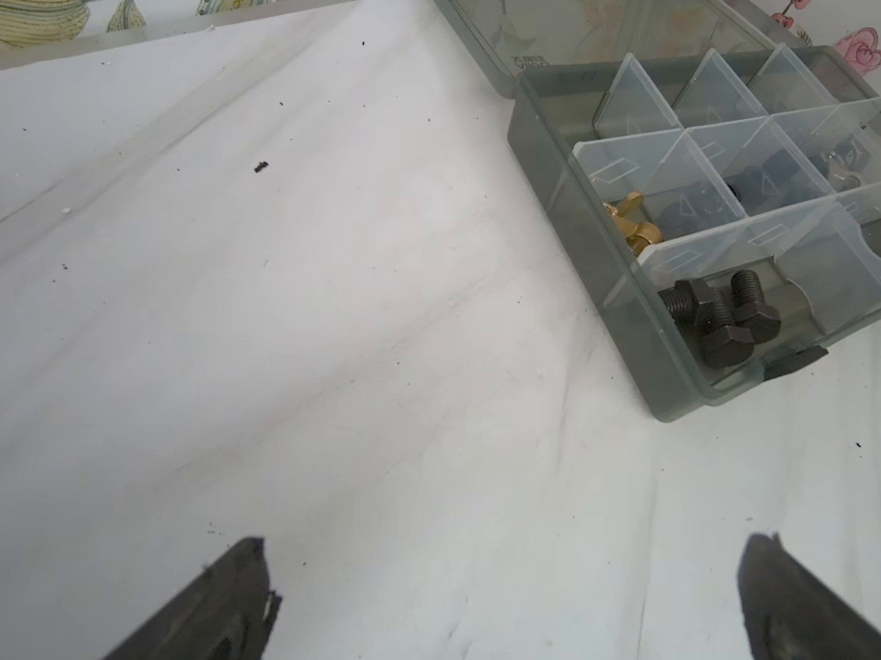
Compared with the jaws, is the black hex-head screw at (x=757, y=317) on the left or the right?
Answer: right
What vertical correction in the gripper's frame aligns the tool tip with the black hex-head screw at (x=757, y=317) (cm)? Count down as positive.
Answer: 4.0
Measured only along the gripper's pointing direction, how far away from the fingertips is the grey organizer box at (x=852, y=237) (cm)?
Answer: 19.2
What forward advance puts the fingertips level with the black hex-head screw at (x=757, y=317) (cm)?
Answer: 16.2
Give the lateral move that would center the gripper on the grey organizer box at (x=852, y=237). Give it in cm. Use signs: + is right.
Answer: 19.6
